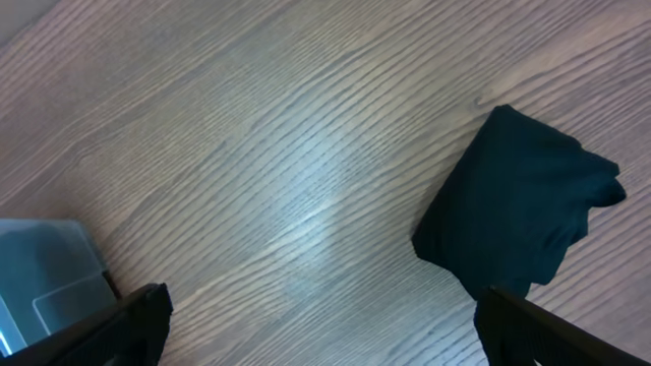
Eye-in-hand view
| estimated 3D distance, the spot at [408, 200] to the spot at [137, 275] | 31.3 centimetres |
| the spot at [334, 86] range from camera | 35.7 centimetres |
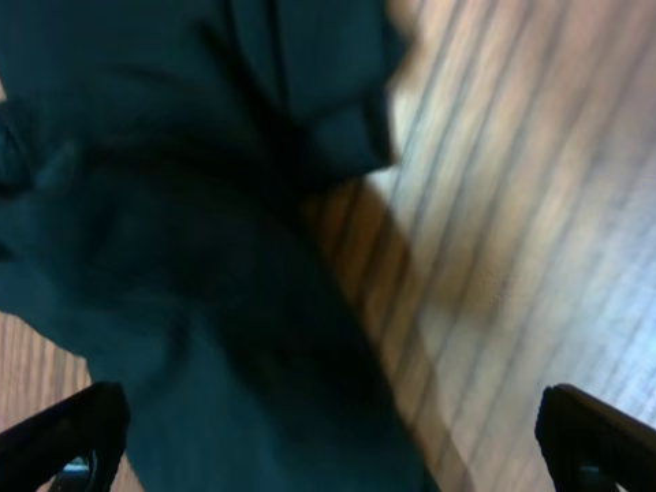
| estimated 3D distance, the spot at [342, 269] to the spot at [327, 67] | 6.4 centimetres |
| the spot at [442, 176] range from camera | 13.4 centimetres |
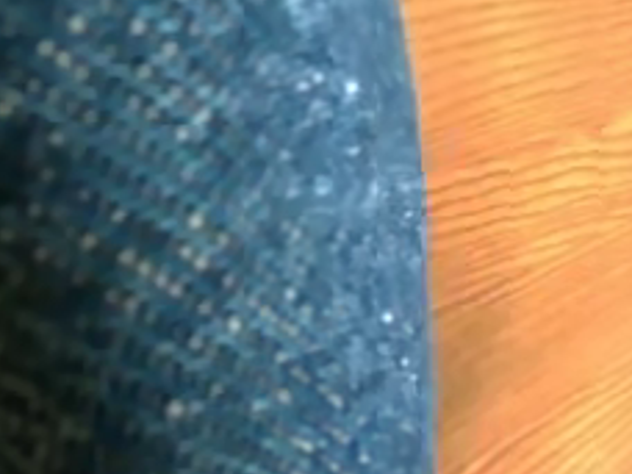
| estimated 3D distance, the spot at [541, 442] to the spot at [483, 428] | 6.3 centimetres |
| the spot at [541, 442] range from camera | 57.5 centimetres |
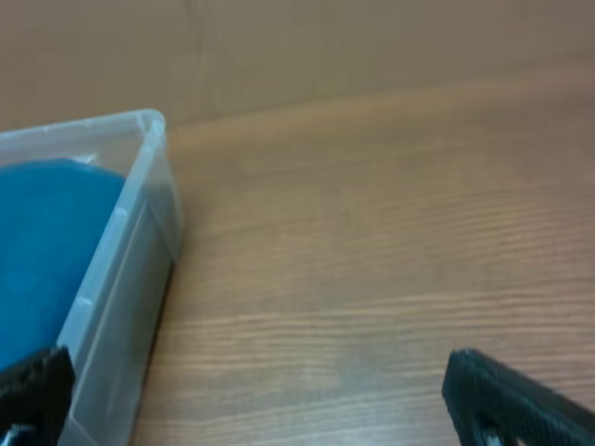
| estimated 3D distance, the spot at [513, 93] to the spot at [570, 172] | 17.2 centimetres |
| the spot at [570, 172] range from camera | 45.7 centimetres |
